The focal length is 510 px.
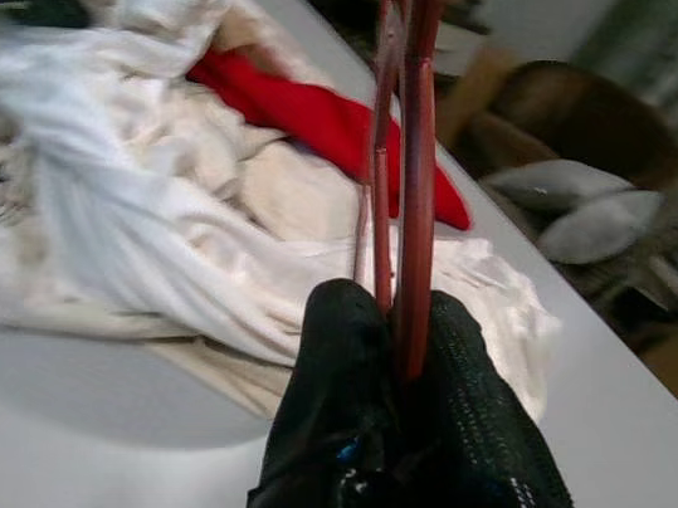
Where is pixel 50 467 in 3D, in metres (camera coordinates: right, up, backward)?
(-0.143, -0.106, -0.252)

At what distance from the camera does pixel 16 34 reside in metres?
0.326

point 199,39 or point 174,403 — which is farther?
point 199,39

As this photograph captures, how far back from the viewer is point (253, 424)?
1.016 ft

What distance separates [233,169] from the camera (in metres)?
0.374

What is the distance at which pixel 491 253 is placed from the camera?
1.884 ft

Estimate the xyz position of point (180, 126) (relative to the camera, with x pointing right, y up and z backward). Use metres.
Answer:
(-0.108, 0.087, -0.350)

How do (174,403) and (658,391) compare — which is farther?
(658,391)

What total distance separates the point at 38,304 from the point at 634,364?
577 mm

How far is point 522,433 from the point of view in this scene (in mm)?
62

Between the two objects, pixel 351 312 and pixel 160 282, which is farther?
pixel 160 282

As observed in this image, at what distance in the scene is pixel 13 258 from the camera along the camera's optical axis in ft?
0.914

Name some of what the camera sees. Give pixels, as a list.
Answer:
- hanger [416,154]

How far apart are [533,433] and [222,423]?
0.885 feet

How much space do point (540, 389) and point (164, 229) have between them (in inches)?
13.81

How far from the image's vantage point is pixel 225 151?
375 mm

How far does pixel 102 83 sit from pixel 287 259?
16.2 centimetres

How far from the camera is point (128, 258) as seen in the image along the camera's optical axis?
0.954ft
